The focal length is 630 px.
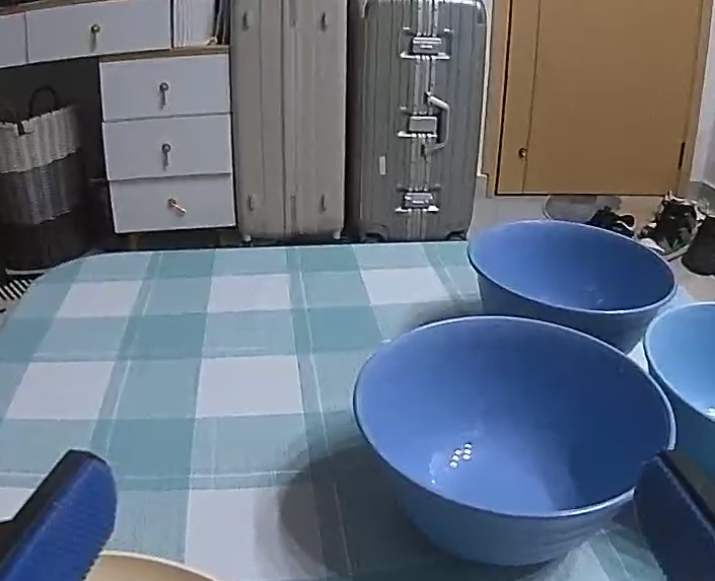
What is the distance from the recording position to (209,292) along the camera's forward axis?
0.594 meters

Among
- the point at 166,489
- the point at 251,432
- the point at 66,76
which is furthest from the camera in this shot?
the point at 66,76

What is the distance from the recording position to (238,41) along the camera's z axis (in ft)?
4.739

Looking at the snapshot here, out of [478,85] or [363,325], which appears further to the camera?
[478,85]

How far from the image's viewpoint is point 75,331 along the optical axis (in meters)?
0.521

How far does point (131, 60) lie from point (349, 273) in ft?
3.731

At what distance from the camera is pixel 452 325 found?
0.376m

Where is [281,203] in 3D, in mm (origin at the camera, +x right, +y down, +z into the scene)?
(-205, -234, 1658)

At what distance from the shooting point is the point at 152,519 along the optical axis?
1.103 ft

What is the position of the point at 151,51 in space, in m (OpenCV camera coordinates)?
(-0.525, -0.602, 1.438)

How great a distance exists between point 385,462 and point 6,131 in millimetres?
1564

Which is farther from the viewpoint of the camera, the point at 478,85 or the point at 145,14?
the point at 478,85

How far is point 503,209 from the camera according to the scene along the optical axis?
2.170 m

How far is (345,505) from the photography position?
356 mm

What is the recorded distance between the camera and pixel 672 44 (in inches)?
81.76

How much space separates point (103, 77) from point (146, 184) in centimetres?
31.1

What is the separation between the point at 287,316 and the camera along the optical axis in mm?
557

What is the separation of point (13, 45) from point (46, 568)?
1666 millimetres

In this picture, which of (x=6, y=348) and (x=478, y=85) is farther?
(x=478, y=85)

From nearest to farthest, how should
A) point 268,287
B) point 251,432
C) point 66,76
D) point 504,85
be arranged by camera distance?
point 251,432 < point 268,287 < point 66,76 < point 504,85

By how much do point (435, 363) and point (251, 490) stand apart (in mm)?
137

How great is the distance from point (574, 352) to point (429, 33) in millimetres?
1314

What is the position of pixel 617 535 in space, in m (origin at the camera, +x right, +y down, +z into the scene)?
(0.152, 0.146, 0.326)
